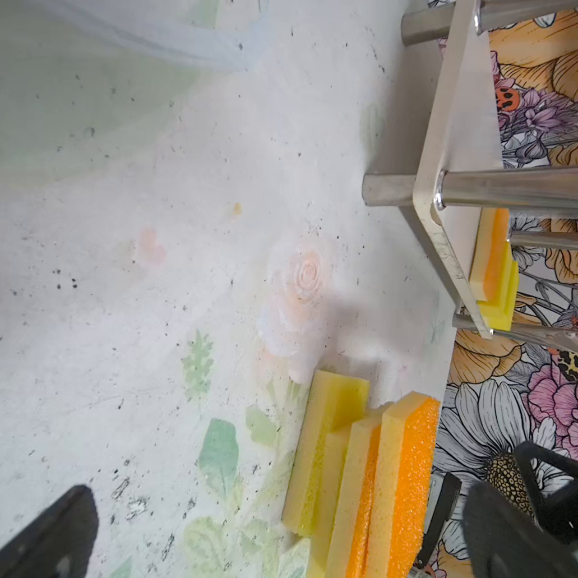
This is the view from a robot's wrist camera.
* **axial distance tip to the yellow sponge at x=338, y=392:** 16.9 cm
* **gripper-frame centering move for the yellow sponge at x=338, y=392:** 4.2 cm right; 11.0 cm down
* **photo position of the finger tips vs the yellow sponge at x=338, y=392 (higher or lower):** lower
